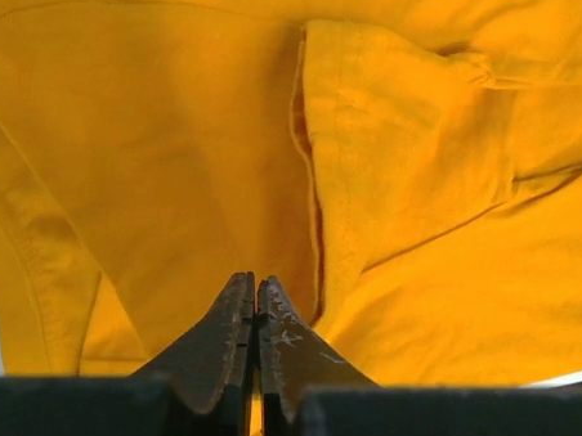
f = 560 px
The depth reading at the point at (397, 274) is 26cm.
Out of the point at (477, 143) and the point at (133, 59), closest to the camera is the point at (133, 59).
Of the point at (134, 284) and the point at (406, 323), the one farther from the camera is the point at (406, 323).
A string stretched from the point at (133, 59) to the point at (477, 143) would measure 15cm.
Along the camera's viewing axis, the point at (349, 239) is 24cm out.
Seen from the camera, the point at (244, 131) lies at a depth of 24cm.
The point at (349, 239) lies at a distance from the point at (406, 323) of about 6cm.
